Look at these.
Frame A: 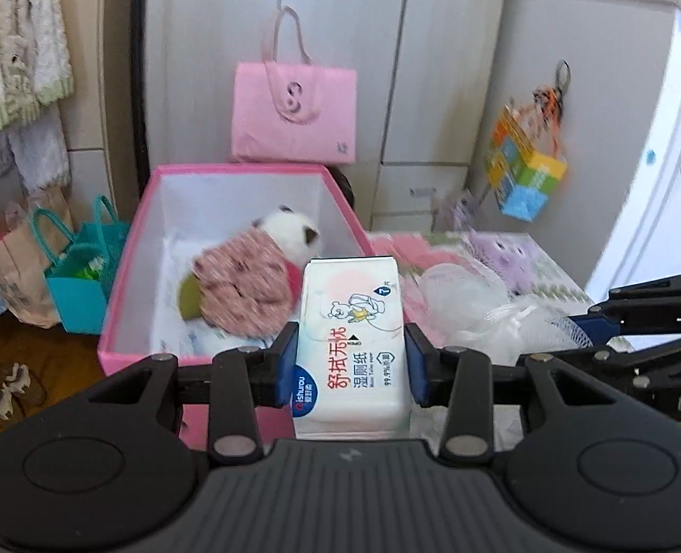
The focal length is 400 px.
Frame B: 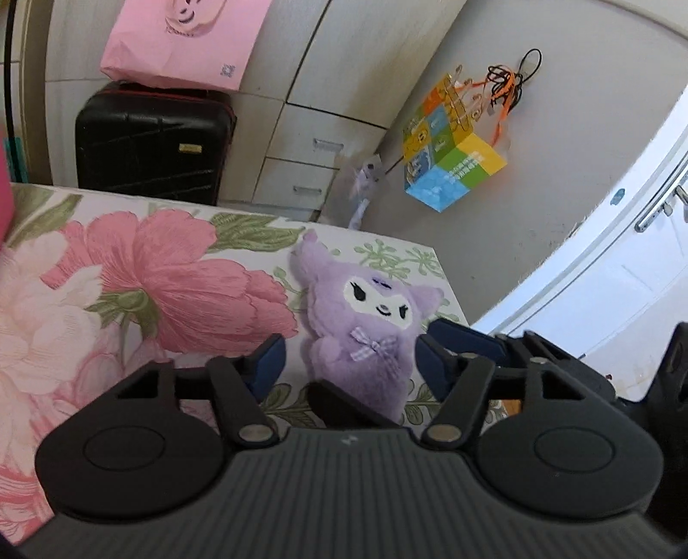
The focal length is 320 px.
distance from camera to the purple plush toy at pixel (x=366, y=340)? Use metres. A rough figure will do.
0.17
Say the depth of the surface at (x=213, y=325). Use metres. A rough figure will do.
0.17
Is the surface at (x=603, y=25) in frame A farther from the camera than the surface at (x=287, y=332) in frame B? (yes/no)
yes
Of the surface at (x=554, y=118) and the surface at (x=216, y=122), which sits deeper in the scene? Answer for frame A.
surface at (x=216, y=122)
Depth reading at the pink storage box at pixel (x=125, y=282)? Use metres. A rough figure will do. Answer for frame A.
0.27
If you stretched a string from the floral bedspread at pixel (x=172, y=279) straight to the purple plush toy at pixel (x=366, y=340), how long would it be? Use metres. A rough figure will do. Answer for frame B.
0.12
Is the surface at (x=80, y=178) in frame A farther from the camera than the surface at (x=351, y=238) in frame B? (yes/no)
yes
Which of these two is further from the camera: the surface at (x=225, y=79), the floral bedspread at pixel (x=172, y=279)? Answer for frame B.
surface at (x=225, y=79)
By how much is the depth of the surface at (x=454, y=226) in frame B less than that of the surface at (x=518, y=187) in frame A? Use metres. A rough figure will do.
0.21
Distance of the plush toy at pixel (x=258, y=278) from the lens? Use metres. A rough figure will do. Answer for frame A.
0.36
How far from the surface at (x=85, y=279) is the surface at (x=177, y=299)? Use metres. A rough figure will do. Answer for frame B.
0.06
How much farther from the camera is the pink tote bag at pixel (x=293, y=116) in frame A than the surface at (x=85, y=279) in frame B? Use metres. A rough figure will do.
0.77
